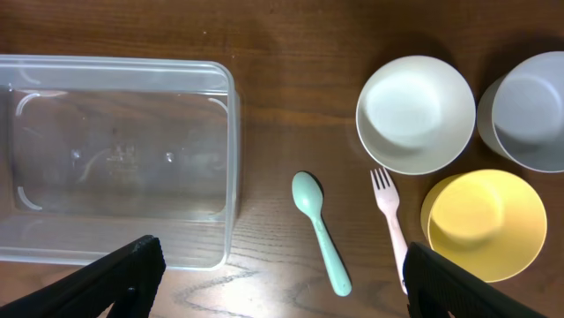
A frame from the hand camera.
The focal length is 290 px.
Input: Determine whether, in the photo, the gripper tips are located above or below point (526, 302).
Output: The gripper tips appear above point (526, 302) in the photo.
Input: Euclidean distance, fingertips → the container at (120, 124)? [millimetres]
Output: The Euclidean distance from the gripper fingertips to the container at (120, 124) is 328 millimeters.
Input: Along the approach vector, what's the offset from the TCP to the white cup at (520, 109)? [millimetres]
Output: Looking down the gripper's axis, the fingertips are behind the white cup at (520, 109) by 249 millimeters.
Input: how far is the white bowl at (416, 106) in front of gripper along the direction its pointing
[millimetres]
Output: The white bowl at (416, 106) lies ahead of the gripper tips, along the gripper axis, by 255 millimeters.
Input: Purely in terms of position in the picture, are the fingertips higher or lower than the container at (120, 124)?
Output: In the picture, the fingertips appear lower than the container at (120, 124).
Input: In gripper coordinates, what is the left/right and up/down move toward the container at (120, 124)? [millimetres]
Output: Aligning the claw with the container at (120, 124) in the gripper frame takes 197 millimeters to the left and 37 millimeters down.
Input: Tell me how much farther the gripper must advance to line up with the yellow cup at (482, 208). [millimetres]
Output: The approach-axis offset between the TCP and the yellow cup at (482, 208) is 209 millimeters.
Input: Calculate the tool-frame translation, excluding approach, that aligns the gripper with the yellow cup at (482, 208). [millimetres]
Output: To line the gripper up with the yellow cup at (482, 208) in its own frame, it should move 238 millimeters to the right and 122 millimeters down.
